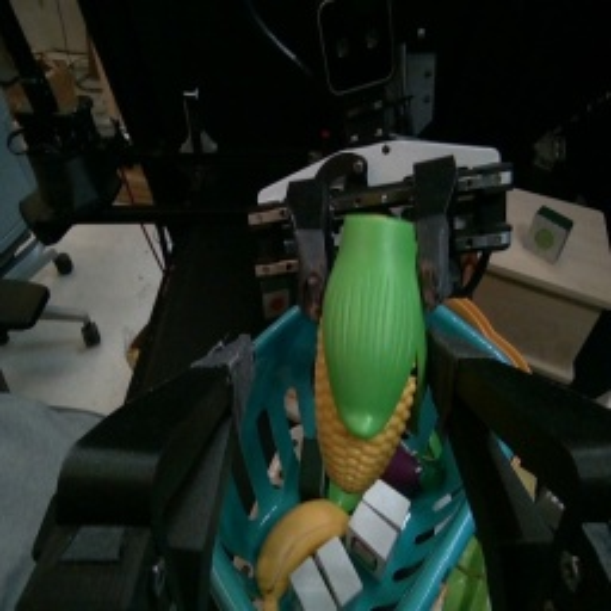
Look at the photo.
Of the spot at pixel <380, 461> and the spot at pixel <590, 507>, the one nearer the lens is the spot at pixel <590, 507>.
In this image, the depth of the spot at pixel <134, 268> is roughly 157.5 cm.
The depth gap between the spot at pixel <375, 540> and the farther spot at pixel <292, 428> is 9.0 cm.
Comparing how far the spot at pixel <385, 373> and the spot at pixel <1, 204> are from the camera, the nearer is the spot at pixel <385, 373>.
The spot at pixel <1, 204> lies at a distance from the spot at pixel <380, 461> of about 136.9 cm.
